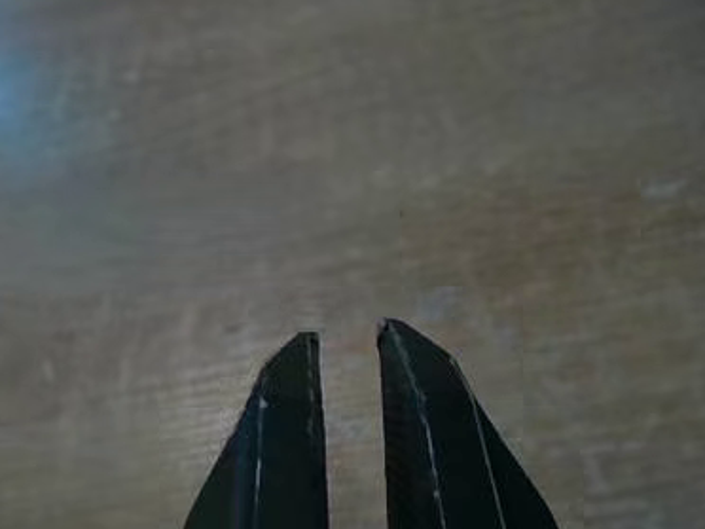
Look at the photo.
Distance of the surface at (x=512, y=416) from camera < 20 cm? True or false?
True.
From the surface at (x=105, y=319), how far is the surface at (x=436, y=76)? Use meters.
Roughly 0.123 m.
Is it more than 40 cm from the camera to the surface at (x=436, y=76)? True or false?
False.
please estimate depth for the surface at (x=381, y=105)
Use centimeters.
Roughly 23.3 cm.
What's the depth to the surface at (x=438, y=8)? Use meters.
Roughly 0.264 m.
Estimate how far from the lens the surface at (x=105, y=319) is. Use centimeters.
Roughly 19.1 cm.
